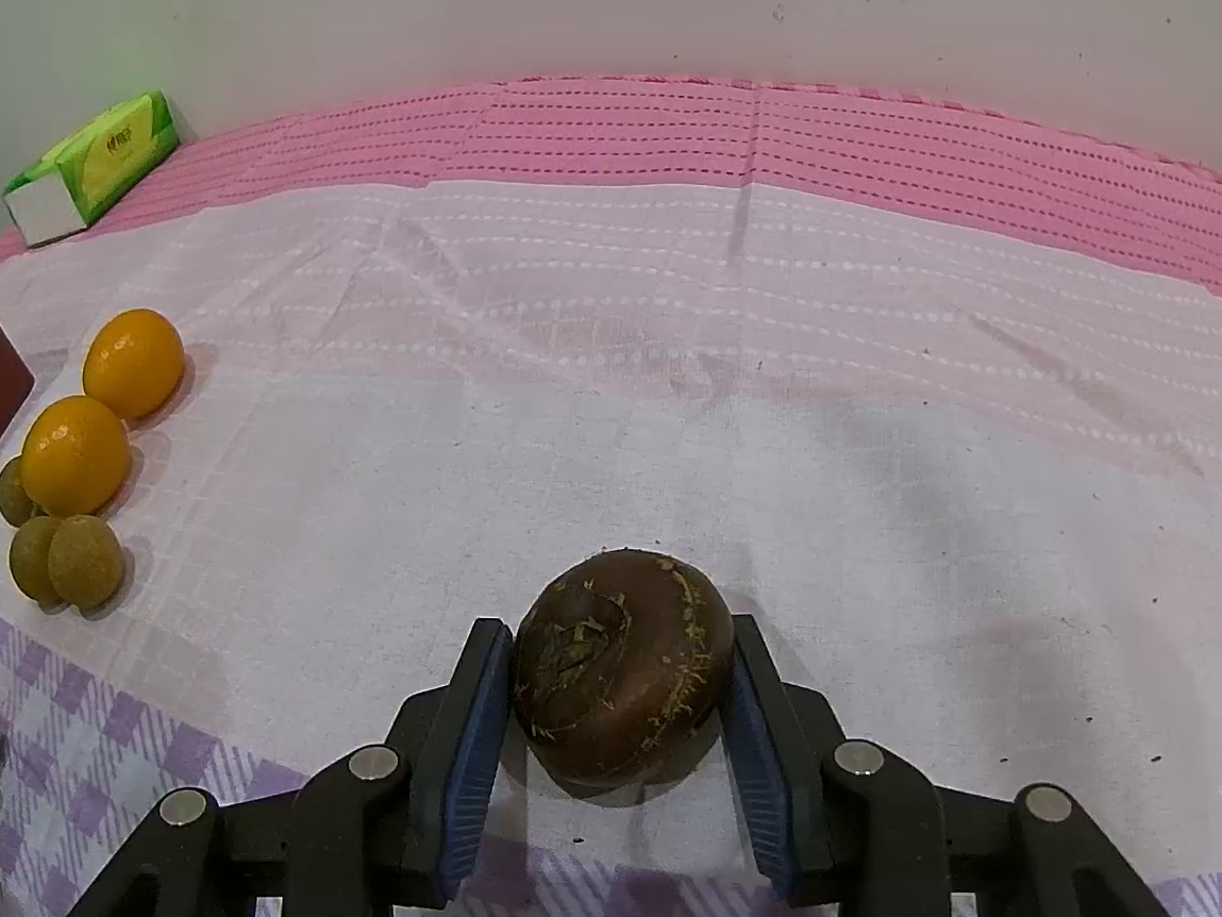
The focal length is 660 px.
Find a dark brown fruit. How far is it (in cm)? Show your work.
Pixel: (624, 652)
Edge pixels: (533, 746), (704, 575)
Size in the image = √((704 − 533)² + (746 − 575)²) = 242 px
Real size ≈ 3.9 cm
Depth = focal length × real size ÷ size in the image = 660 × 3.9 ÷ 242 = 10.6 cm
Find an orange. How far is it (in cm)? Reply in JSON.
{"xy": [134, 365], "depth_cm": 17.3}
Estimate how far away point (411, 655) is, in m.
0.13
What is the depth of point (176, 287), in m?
0.25
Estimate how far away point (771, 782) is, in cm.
7.7
